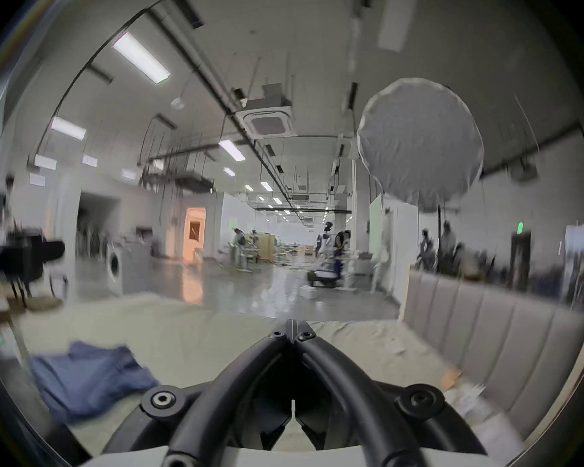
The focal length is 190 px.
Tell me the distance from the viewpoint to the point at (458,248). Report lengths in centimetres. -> 280.4 centimetres
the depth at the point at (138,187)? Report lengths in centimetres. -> 582.4 centimetres
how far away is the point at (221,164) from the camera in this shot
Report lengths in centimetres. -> 816.3 centimetres
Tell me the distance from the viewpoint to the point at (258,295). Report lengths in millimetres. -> 3310 millimetres
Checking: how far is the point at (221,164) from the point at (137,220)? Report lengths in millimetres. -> 4538 millimetres
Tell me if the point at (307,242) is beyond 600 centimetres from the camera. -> Yes
